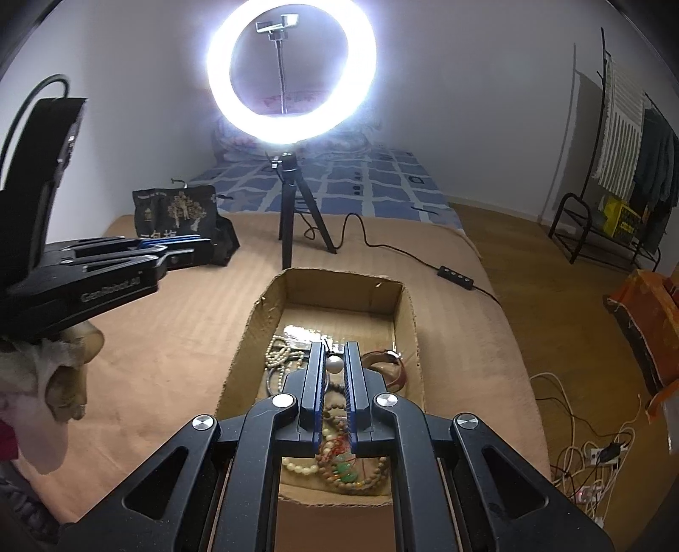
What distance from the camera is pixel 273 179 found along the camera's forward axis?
84.3 cm

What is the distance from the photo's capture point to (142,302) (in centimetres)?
36.6

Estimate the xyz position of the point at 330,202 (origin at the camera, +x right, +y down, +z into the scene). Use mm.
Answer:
(-9, -221, 703)

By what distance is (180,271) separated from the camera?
1.422ft

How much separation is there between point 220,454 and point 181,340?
12.53 inches

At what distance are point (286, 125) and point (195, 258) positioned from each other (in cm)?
26.5

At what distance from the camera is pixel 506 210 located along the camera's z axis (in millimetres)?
1544

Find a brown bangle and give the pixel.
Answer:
(388, 365)

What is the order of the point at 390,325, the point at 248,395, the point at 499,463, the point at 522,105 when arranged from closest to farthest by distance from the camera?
1. the point at 499,463
2. the point at 248,395
3. the point at 390,325
4. the point at 522,105

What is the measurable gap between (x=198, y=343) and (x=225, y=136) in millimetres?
1057

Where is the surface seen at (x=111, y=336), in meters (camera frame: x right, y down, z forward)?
(-0.359, 0.087, 0.302)

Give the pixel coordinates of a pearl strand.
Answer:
(277, 355)

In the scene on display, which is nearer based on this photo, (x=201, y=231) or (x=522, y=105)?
(x=201, y=231)

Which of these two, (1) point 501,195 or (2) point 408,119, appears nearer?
(2) point 408,119

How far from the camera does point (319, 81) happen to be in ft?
0.894

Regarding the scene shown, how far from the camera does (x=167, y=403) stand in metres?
0.241

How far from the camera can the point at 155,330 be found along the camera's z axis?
0.323 m

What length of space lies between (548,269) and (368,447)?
5.045 ft

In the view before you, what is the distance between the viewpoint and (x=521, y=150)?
4.094ft
